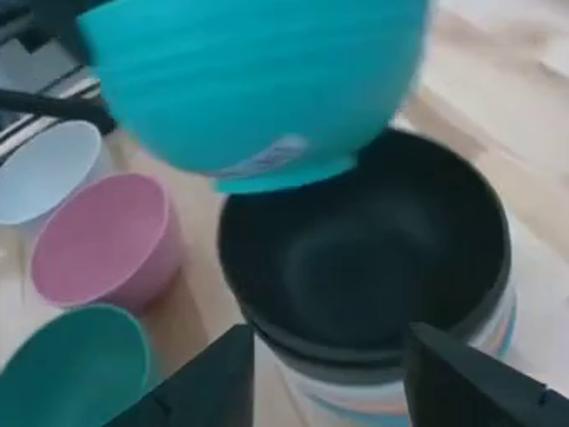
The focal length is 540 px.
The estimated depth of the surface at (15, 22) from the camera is 95 cm.
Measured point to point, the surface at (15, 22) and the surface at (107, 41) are 90 cm apart.
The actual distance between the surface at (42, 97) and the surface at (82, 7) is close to 54 cm.
